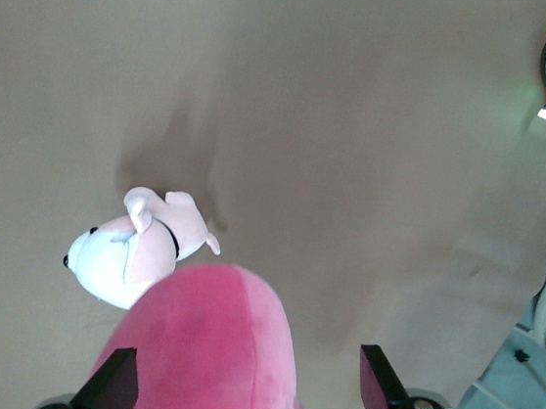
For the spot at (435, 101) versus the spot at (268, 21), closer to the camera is the spot at (268, 21).
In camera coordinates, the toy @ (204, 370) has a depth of 201 millimeters.
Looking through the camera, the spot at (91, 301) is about 583 millimeters away.
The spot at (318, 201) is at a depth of 587 millimeters.
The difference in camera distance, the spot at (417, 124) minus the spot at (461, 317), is -166 millimeters.
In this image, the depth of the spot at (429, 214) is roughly 632 millimeters.
